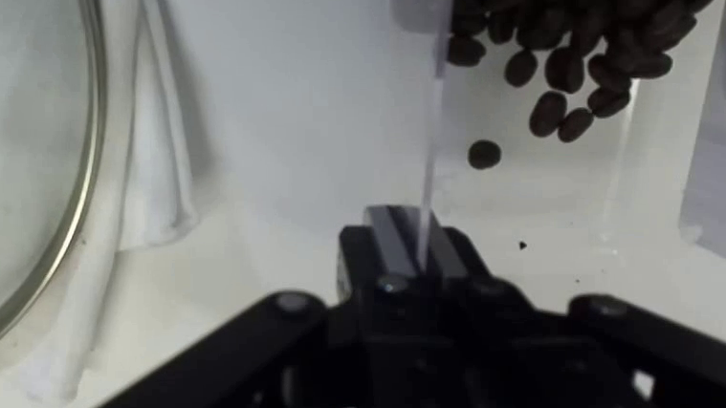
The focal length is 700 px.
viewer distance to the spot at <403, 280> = 13.3 cm
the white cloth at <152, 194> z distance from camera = 21.5 cm
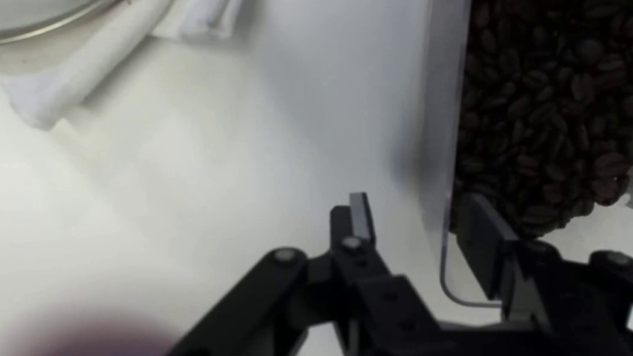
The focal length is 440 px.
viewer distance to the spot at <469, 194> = 16.6 cm
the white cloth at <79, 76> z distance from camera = 17.5 cm
